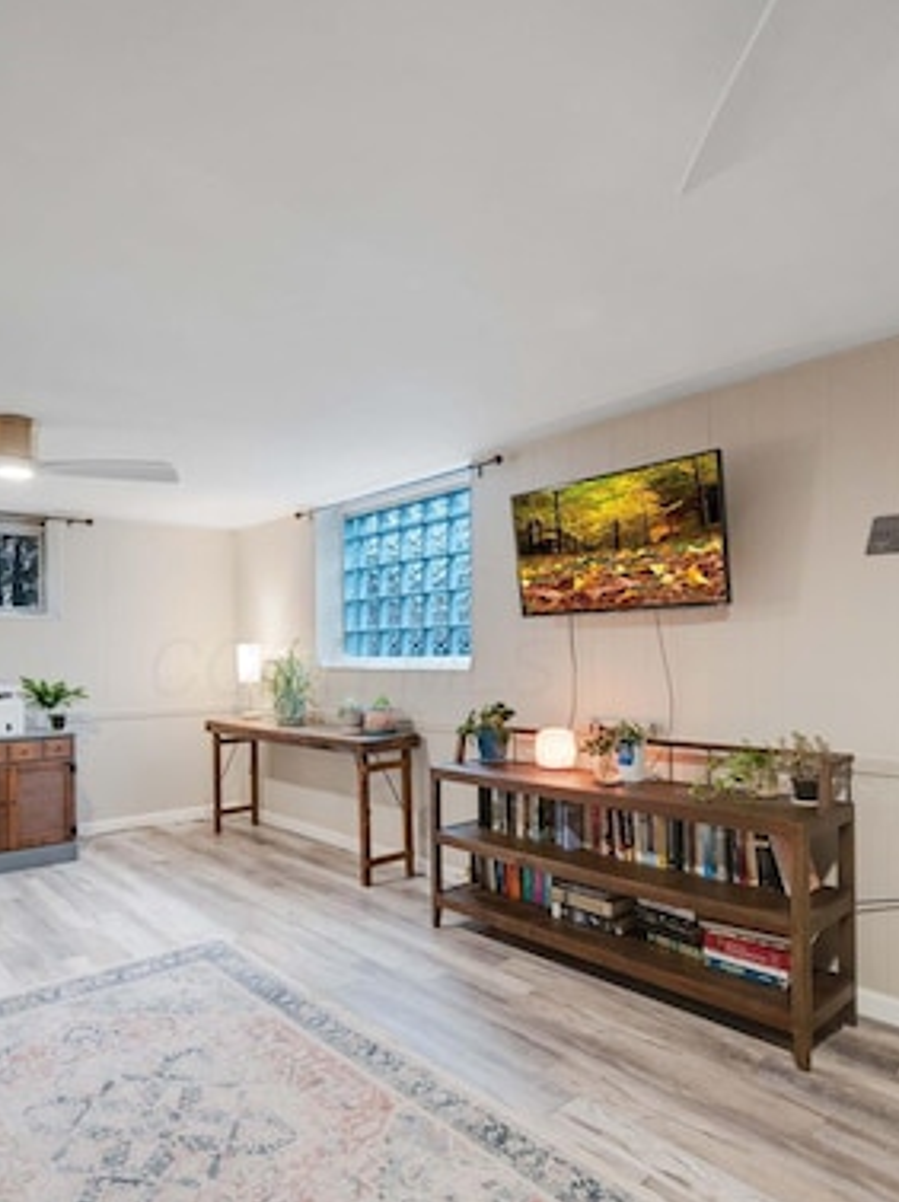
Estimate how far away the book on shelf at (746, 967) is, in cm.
259.1
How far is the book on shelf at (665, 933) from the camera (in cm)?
285.9
